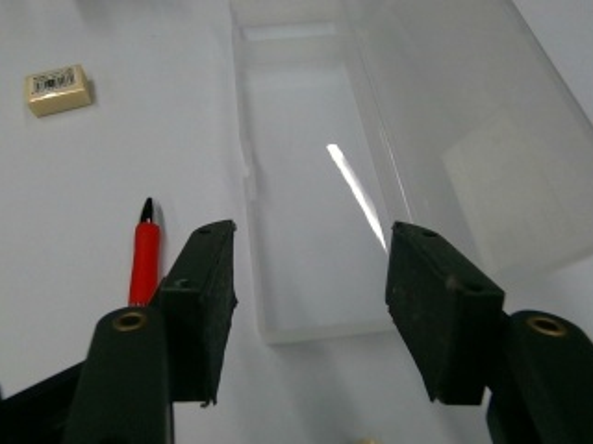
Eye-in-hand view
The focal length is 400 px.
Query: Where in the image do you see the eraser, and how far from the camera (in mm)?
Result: (58,89), 219mm
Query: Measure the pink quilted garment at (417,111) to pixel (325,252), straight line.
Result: Not in view.
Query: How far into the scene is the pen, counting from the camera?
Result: 174mm.
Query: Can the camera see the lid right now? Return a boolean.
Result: True
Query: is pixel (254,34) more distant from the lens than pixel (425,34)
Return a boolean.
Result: True
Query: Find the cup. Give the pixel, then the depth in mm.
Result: Cup not found.
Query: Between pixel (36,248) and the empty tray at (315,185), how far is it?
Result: 141mm.
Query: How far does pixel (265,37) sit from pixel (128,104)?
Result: 100mm.
